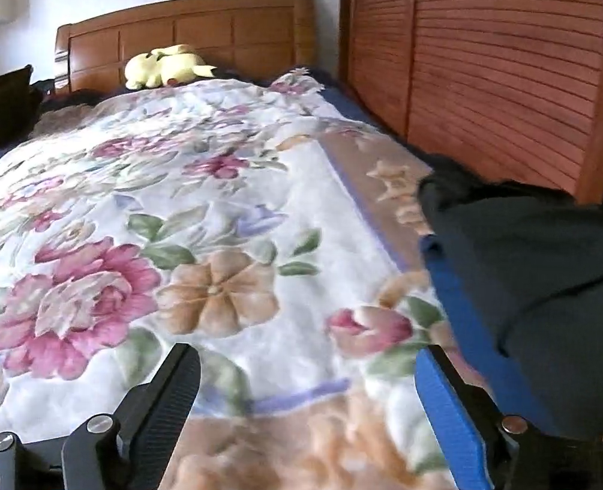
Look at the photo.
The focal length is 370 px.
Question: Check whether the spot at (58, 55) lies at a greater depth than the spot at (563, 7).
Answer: yes

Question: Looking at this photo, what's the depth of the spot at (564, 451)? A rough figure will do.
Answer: around 2 inches

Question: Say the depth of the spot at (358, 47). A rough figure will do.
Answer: around 47 inches

